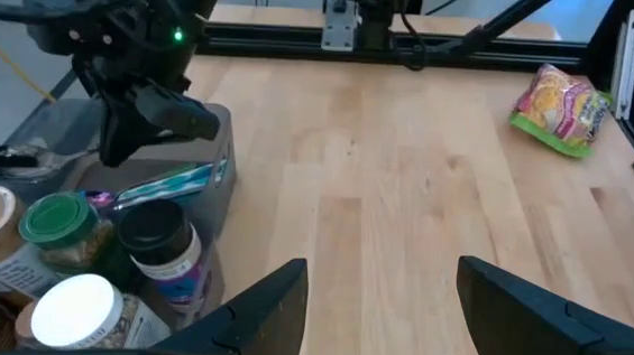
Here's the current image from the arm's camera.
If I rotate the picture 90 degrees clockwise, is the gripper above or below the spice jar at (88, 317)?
Below

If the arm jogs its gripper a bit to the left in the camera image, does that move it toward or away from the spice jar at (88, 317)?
Toward

